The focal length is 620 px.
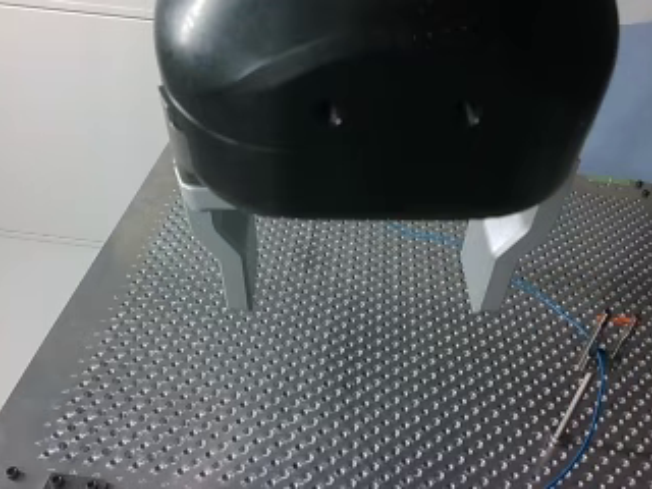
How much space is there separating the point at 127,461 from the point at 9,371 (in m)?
1.076

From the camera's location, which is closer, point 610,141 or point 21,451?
point 21,451

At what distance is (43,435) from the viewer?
1.831ft

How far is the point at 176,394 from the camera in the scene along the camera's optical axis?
0.609 metres

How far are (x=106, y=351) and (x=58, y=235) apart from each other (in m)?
1.320

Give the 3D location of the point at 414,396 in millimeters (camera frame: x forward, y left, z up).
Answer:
(635, -91, -157)

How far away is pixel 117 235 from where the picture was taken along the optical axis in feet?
2.652

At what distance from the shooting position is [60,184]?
1.718 m

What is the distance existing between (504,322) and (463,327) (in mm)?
53

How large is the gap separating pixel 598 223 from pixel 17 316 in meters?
1.391

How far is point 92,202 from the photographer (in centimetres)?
174.8

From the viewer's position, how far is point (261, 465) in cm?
55.3

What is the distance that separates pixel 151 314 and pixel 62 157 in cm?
113.5

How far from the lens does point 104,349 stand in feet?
2.128

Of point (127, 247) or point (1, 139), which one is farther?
point (1, 139)

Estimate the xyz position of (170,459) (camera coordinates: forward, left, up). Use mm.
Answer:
(551, 140, -193)

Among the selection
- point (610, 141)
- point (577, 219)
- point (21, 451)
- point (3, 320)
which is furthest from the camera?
point (3, 320)

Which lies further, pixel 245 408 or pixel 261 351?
pixel 261 351

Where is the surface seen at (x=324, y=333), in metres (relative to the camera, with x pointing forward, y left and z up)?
(0.697, 0.001, -0.100)

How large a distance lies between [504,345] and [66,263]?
1432mm

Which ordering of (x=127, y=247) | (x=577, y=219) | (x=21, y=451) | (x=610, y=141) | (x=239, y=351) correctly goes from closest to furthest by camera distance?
(x=21, y=451), (x=239, y=351), (x=127, y=247), (x=577, y=219), (x=610, y=141)

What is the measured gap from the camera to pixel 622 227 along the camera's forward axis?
0.934m

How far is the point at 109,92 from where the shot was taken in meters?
1.527
